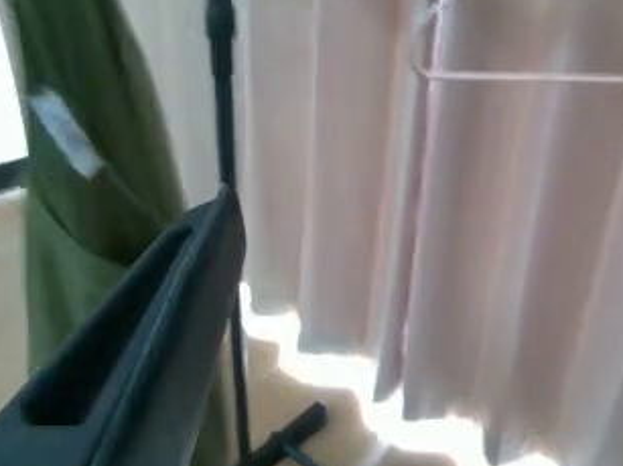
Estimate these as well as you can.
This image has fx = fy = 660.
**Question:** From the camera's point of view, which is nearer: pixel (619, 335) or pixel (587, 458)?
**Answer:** pixel (619, 335)

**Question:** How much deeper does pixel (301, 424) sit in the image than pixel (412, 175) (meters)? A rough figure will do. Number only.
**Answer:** 0.27

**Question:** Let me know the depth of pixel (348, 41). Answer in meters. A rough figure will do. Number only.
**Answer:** 0.89

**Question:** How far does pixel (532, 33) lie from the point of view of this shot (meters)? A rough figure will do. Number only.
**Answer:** 0.73

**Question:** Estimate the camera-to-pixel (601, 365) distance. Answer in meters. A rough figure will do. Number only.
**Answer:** 0.87

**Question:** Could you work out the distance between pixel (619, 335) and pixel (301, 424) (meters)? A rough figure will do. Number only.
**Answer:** 0.60

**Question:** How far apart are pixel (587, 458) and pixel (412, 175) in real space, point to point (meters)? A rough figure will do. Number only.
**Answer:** 0.52

